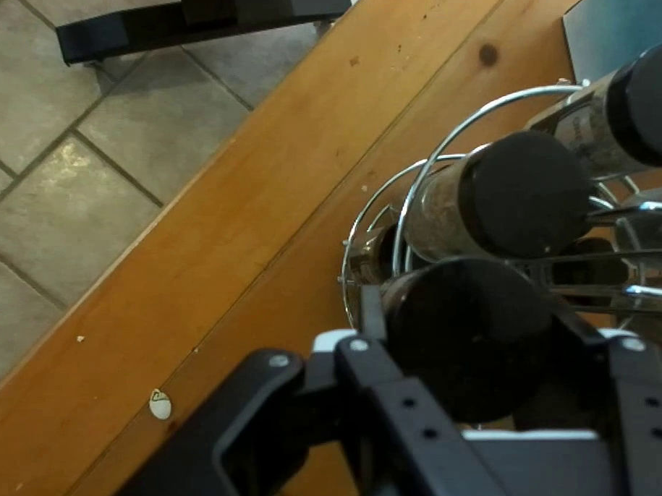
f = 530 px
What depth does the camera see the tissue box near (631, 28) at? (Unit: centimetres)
37.3 cm
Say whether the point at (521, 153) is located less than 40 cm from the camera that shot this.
yes
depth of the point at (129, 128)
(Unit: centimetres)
123.5 cm
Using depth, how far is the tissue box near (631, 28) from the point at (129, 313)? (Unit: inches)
16.2 in
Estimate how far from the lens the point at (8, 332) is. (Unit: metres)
1.163 m
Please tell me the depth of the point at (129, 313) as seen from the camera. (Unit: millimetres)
380 mm
